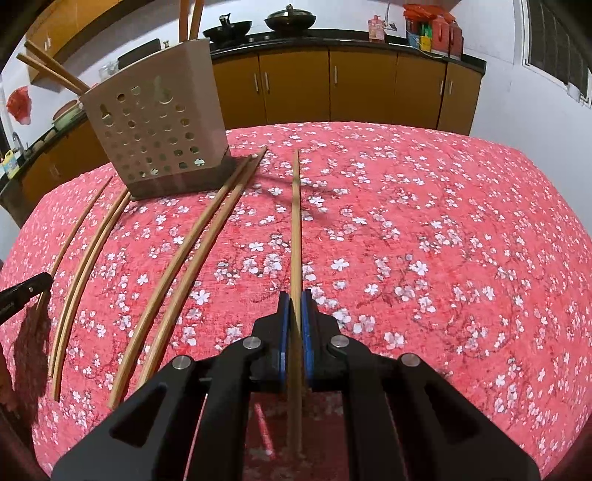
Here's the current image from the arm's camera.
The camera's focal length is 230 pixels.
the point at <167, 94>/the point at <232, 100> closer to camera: the point at <167, 94>
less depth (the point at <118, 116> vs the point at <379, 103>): the point at <118, 116>
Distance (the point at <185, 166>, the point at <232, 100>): 117.3 cm
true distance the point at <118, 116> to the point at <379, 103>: 142.7 cm
